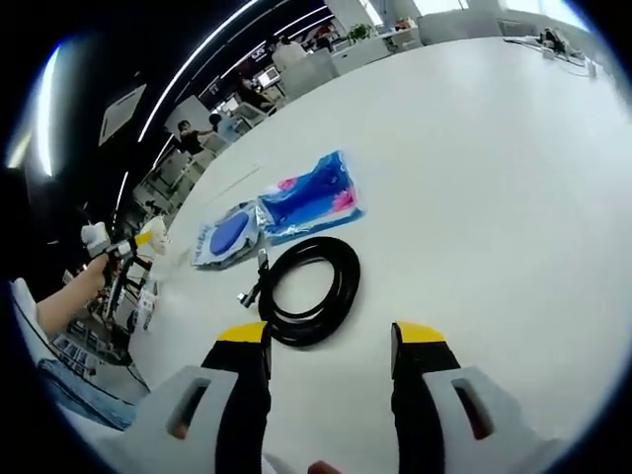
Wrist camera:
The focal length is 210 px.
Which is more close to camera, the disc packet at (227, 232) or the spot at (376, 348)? the spot at (376, 348)
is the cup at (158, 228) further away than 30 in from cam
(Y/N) N
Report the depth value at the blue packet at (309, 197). 9.9 in
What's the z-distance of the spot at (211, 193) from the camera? 24.6 in
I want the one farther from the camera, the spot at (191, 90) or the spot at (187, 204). the spot at (191, 90)
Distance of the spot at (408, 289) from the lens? 5.5 in
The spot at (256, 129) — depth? 35.1 in
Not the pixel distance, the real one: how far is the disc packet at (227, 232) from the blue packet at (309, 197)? 6.7 in
